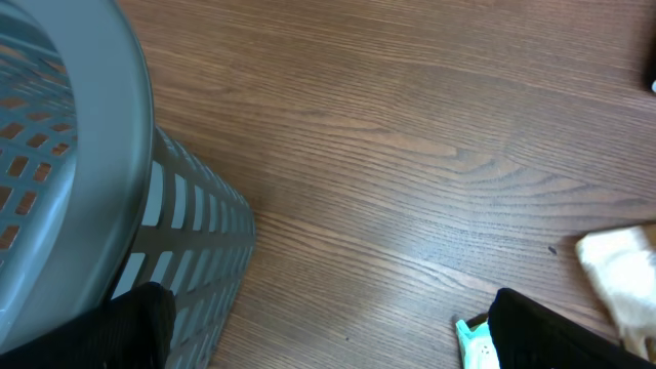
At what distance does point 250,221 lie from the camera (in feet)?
1.087

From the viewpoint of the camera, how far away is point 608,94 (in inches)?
13.71

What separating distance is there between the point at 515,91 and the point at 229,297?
36.1 cm

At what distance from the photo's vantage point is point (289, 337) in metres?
0.336

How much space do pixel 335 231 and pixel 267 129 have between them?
0.138 metres

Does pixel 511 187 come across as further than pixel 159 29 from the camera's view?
No

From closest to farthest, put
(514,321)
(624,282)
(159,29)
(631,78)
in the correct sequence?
(514,321) < (624,282) < (631,78) < (159,29)

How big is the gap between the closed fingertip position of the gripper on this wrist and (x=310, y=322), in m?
0.264

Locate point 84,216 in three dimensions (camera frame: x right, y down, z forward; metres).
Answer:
(-0.061, 0.008, 0.081)

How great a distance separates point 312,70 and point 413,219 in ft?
0.671

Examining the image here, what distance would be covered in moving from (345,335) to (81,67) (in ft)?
1.030

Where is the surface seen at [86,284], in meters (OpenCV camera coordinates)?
(-0.058, 0.023, 0.078)

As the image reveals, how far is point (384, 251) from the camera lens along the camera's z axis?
341 millimetres

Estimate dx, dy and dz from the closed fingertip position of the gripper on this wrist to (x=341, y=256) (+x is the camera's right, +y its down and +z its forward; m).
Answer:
(0.013, 0.040, 0.249)

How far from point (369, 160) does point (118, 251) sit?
29.7 cm

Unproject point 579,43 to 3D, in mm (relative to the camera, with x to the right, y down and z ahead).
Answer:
(274, -156, 361)

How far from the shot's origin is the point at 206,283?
209mm

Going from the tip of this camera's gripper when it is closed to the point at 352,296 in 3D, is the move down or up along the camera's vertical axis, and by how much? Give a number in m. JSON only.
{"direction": "down", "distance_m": 0.079}

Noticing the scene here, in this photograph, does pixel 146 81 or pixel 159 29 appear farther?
pixel 159 29

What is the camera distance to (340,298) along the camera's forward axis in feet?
1.107

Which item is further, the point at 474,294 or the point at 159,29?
the point at 159,29

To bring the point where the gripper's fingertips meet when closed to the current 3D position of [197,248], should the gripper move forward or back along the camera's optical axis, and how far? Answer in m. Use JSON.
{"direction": "forward", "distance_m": 0.083}

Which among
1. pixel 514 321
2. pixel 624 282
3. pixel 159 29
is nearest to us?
pixel 514 321

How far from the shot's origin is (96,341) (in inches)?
2.67

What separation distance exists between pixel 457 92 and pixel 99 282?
0.368 metres

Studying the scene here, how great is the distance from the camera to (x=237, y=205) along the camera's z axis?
0.276 meters

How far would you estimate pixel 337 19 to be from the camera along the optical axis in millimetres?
395
